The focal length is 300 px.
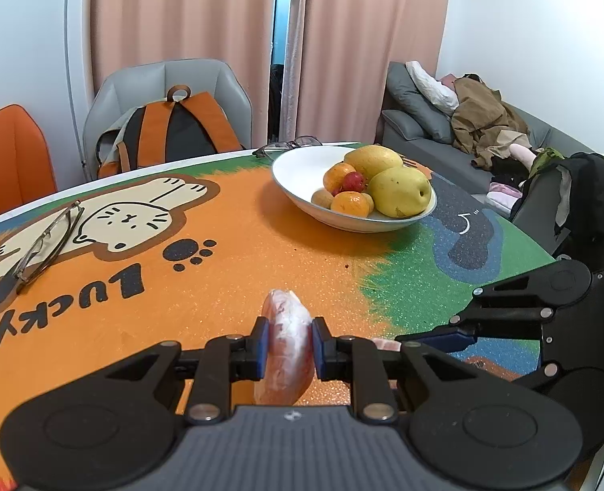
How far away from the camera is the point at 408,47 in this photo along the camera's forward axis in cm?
177.8

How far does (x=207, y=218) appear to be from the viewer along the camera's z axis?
1.044ft

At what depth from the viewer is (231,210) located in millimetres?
335

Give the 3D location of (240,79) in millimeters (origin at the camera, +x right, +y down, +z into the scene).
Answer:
(-308, -860, 1353)

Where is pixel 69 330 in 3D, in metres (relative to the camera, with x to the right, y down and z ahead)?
(-0.186, 0.067, 0.178)

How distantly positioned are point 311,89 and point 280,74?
20.5 centimetres

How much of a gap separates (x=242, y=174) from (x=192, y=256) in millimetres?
185

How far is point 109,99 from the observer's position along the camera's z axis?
596 mm

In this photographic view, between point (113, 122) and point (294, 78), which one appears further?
point (294, 78)

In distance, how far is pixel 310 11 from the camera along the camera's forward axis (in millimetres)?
1237

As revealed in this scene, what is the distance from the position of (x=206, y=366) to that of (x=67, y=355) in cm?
17.4

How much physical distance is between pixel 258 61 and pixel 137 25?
0.655 m

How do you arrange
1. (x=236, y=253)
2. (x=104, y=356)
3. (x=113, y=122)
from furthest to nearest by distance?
(x=113, y=122)
(x=236, y=253)
(x=104, y=356)

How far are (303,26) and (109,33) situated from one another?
0.984m

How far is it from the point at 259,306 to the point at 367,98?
1.980 m

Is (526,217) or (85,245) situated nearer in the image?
(85,245)

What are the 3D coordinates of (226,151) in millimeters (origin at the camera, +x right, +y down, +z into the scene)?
(-176, -222, 662)

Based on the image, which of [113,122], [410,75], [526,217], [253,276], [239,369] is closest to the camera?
[239,369]

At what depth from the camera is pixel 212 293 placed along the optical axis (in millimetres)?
232

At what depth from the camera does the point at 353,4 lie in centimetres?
132.4

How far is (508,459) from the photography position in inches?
1.36

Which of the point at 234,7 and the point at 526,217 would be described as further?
the point at 234,7

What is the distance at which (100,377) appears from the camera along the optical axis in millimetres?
60
